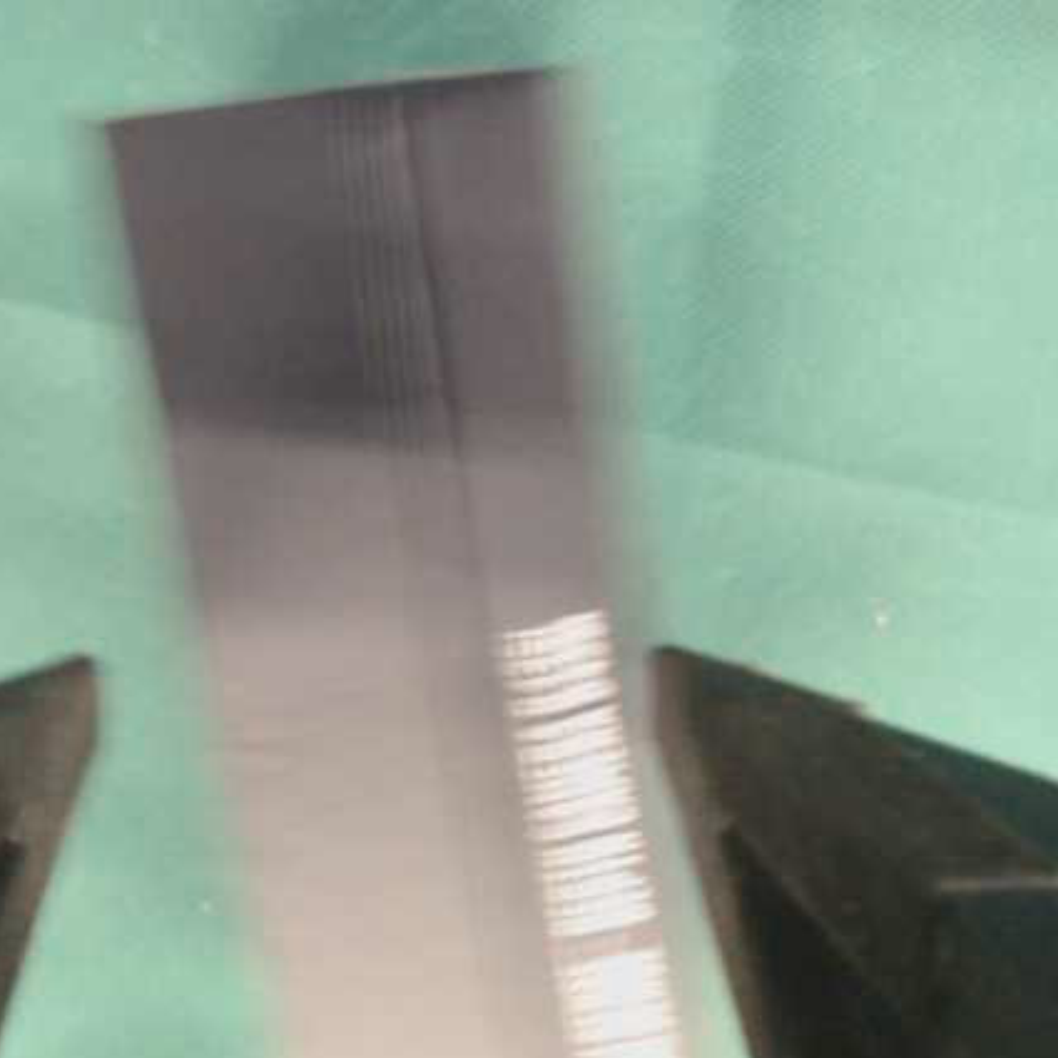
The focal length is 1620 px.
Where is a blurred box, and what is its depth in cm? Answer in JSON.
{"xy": [384, 700], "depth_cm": 18.2}
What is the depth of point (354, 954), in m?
0.191
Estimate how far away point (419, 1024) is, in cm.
19.2
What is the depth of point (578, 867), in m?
0.185
